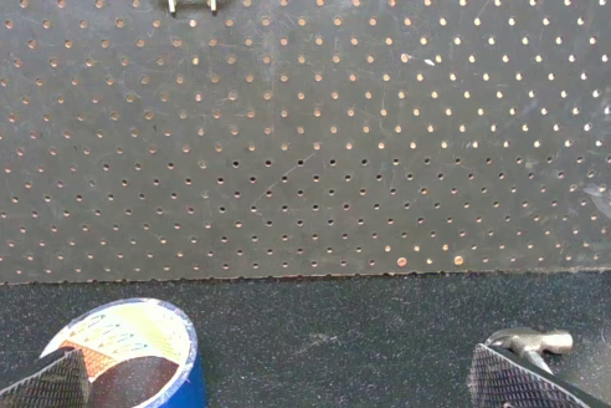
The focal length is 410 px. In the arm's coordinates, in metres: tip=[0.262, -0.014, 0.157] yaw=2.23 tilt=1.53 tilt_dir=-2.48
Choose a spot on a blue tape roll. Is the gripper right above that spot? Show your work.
Blue tape roll: at (127, 367)
Spot straight below the gripper: below the image
Offset right in the image ≈ -0.109 m
Offset up in the image ≈ 0.121 m
Image right, in the arm's axes = (cos(yaw), sin(yaw)) = (cos(2.23), sin(2.23)) = (-0.612, 0.790)
Image up, in the arm's axes = (-sin(yaw), cos(yaw)) = (-0.790, -0.612)
Move = offset right · image right + offset up · image up = -0.109 · (-0.612, 0.790) + 0.121 · (-0.790, -0.612) = (-0.029, -0.160) m
New position = tip + move = (0.262, -0.014) + (-0.029, -0.160) = (0.233, -0.174) m
Distance to move = √((-0.029)² + (-0.160)²) = 0.163 m
Lined up (within 0.02 m)? 0.163 ≥ 0.02, so no
